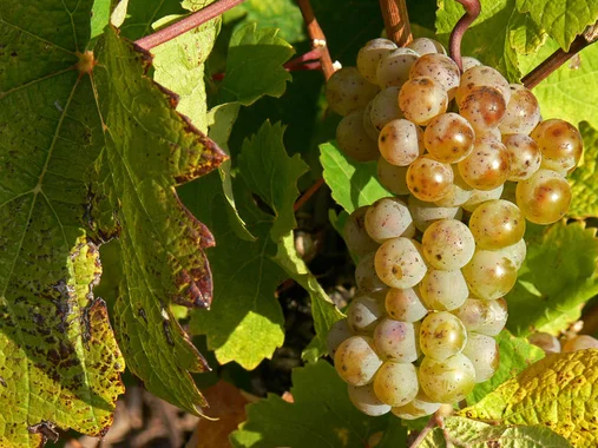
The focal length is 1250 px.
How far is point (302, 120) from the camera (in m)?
0.501
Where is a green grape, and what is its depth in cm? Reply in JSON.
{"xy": [447, 379], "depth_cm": 35.0}
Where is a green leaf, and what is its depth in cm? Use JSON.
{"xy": [556, 280], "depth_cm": 46.3}
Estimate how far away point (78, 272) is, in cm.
37.3
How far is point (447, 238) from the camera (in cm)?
34.4
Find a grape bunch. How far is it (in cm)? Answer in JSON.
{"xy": [437, 219], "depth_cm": 35.1}
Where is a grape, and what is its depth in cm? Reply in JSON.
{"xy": [447, 244], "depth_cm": 34.3}
